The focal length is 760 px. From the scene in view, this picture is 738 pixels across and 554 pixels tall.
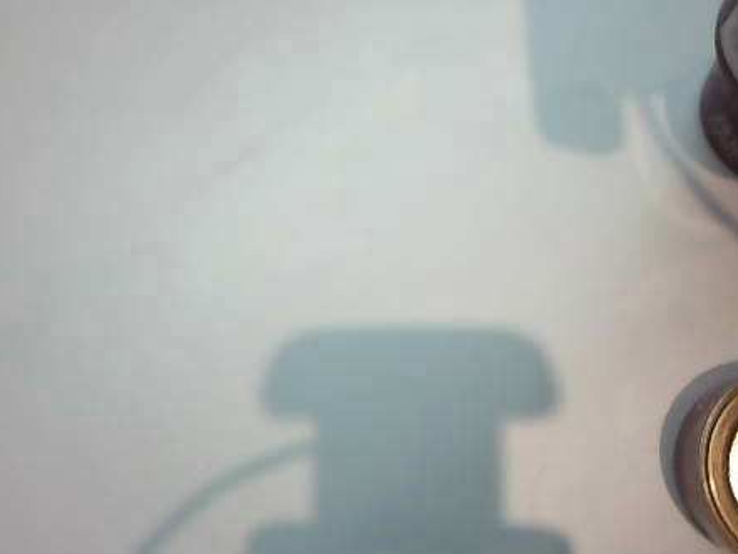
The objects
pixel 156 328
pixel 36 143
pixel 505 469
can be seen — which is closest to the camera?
pixel 505 469

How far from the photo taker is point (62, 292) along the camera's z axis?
0.26 m

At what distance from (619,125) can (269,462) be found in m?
0.15

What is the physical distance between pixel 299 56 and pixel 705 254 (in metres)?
0.15

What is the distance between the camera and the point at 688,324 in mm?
217

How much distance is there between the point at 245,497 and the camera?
0.760ft

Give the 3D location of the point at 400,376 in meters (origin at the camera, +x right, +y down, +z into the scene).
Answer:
(0.009, 0.030, 0.230)

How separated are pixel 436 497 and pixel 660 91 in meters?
0.14

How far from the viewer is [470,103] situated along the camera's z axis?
0.24 metres

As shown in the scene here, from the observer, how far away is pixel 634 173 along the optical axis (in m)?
0.23

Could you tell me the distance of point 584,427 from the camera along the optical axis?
21.7cm

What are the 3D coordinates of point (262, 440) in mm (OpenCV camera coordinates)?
(-32, 50, 234)

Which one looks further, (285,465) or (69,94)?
(69,94)

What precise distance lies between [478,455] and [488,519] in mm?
18

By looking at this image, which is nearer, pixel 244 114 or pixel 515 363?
pixel 515 363

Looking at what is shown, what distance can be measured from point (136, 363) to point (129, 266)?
0.03 m

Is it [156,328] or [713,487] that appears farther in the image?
[156,328]

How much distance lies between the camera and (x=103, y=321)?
25.3cm

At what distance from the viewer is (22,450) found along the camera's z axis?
249 mm

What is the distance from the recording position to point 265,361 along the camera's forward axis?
24.0 centimetres

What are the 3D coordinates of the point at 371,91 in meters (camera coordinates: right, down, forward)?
(0.001, -0.061, 0.252)

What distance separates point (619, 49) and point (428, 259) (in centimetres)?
9.1

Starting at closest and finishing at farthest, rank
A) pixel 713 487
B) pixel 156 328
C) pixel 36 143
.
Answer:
pixel 713 487 < pixel 156 328 < pixel 36 143
